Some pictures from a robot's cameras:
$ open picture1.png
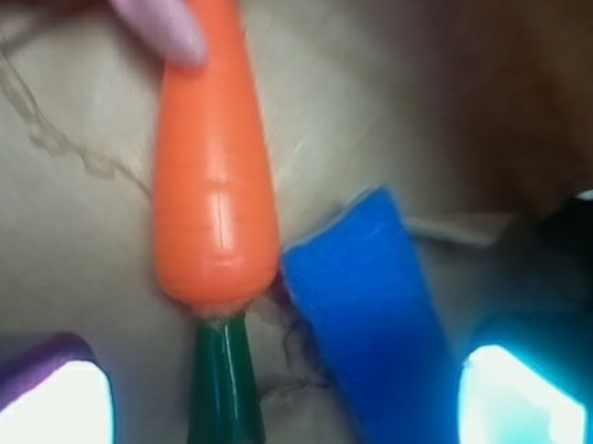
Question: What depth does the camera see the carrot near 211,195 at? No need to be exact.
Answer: 99 millimeters

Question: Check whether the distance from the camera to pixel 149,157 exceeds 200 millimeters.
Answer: nope

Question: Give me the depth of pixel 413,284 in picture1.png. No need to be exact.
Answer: 112 millimeters

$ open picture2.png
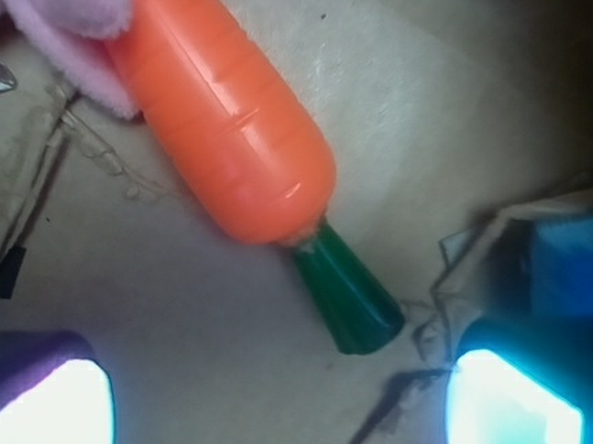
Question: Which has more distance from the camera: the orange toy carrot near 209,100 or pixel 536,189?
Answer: pixel 536,189

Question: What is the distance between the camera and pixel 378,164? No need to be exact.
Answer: 116 millimeters

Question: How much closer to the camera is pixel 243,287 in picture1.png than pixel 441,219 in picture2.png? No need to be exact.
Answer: 20 millimeters

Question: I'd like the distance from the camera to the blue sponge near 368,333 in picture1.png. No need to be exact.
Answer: 111 millimeters

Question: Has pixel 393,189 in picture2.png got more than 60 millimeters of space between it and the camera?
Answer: yep

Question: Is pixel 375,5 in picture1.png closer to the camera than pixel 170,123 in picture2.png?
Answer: nope

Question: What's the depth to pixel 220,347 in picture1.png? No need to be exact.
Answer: 106 millimeters

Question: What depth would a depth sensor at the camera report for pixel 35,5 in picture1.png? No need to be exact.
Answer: 108 millimeters

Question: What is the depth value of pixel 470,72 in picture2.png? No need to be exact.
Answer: 117 millimeters

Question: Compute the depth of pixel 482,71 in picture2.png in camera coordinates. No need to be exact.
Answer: 117 millimeters

